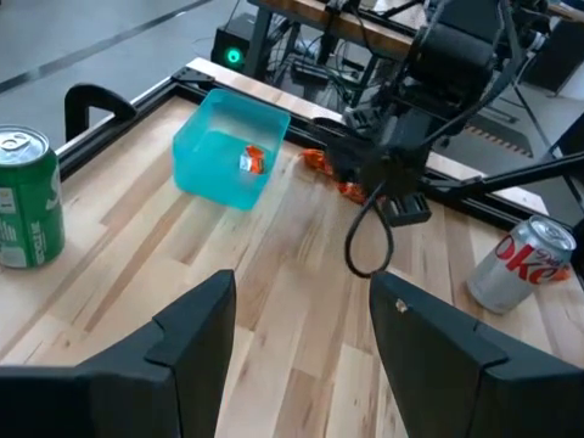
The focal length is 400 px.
Distance of the surface at (21,335) from the lens, in millimetres? Reply in plain English.
From the look of it, the surface at (21,335) is 313 millimetres from the camera.
How far does the camera sit from the surface at (241,366), in millimetres? Reply in plain English.
The camera is separated from the surface at (241,366) by 357 millimetres.
Seen from the camera, which is farther off, the surface at (41,99) or the surface at (333,94)? Reply in plain English.
In terms of distance to the camera, between the surface at (41,99) and the surface at (333,94) the larger belongs to the surface at (333,94).
I'm trying to figure out if the surface at (413,212) or the surface at (243,330) is closer to the camera. Which? Reply in plain English.
Looking at the surface at (413,212) and the surface at (243,330), the camera sits closer to the surface at (243,330).
Depth estimate for the surface at (549,67), please. In millimetres, please. Reply in plain English.
The range from the camera to the surface at (549,67) is 3890 millimetres.
